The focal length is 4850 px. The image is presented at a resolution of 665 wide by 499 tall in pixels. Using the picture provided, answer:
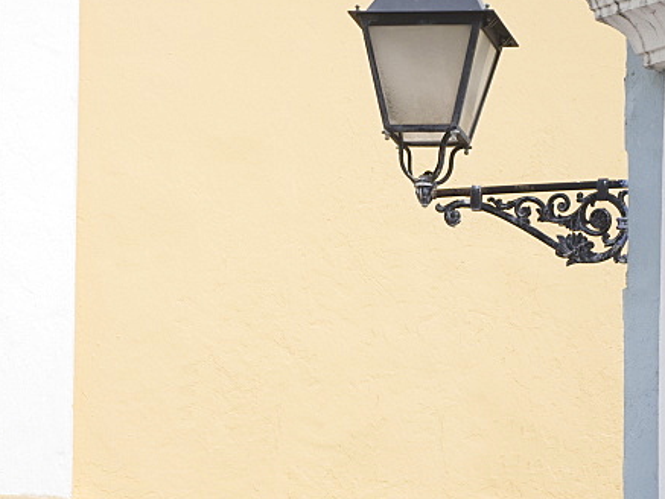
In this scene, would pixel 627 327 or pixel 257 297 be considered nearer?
pixel 627 327

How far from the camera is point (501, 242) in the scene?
20.0m

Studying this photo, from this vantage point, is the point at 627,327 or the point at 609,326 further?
the point at 609,326

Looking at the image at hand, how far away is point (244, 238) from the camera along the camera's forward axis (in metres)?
18.9

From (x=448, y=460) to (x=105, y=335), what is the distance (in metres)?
1.91

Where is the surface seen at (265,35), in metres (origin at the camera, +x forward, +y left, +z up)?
(19.26, 0.27, 0.85)

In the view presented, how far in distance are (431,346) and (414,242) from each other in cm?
43

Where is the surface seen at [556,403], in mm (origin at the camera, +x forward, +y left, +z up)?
(19876, -917, -633)

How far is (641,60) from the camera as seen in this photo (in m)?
12.9

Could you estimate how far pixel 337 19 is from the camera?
19.6m

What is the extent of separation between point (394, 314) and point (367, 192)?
50cm

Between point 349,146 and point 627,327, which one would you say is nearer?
point 627,327

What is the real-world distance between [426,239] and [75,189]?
2.05 m

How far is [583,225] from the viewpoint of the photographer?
13688 mm

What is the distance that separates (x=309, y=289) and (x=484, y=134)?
1294mm

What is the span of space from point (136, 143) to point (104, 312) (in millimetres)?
738

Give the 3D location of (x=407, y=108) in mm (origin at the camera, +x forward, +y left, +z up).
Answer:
(13493, -207, 391)

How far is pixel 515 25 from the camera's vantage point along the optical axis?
2016 centimetres

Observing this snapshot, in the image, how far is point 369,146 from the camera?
64.2 ft

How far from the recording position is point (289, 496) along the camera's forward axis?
18707 millimetres

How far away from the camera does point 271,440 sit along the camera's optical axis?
1871cm
